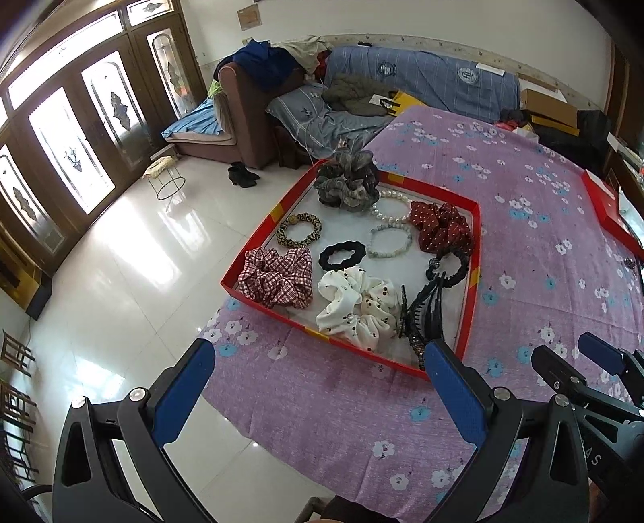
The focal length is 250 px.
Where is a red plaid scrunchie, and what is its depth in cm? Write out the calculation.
Location: (278, 280)
Edges: (238, 276), (312, 276)
Size in the image = 312 - 238 = 74 px
Actual size ≈ 7.8 cm
Distance from the camera = focal length · actual size / size in the image = 250 · 7.8 / 74 = 26.4 cm
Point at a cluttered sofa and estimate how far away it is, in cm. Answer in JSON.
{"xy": [419, 87], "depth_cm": 122.6}
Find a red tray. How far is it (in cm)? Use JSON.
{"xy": [469, 318], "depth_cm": 22.1}
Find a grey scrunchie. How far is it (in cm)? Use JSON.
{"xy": [348, 183], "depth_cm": 31.8}
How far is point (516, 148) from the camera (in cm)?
45.7
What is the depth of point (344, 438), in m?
0.19
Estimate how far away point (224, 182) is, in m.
1.90
